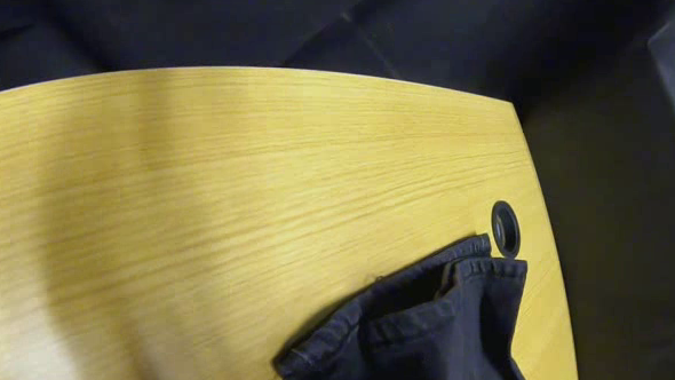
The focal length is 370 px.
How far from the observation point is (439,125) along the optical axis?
0.948 ft

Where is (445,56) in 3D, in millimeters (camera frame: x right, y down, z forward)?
(135, -213, 457)

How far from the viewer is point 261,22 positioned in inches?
18.38

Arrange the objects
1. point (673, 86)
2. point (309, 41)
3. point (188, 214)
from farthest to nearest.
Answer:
point (309, 41) → point (673, 86) → point (188, 214)

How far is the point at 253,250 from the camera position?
0.157 metres

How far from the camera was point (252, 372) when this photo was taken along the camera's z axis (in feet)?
0.447

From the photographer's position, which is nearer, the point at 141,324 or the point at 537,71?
the point at 141,324

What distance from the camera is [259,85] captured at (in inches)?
7.37

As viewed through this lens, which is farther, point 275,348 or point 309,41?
point 309,41

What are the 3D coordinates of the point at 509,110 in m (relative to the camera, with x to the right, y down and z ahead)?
(0.207, -0.122, 0.414)

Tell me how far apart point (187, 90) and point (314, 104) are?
75mm

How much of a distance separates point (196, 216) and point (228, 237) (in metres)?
0.017

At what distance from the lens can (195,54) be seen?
1.672 ft

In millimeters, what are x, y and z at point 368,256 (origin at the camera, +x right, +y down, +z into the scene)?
(17, 42, 198)

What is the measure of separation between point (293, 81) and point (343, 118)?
0.040 m

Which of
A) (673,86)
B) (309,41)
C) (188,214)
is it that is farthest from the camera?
(309,41)

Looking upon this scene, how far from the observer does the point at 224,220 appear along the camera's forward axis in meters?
0.154

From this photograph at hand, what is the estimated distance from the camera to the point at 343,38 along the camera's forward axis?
501mm

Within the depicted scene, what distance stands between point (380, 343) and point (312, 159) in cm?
11.1

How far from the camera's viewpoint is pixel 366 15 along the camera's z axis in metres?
0.458

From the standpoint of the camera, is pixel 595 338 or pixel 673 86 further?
pixel 595 338

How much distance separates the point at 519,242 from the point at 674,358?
0.898 ft

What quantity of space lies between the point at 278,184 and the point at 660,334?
1.464ft
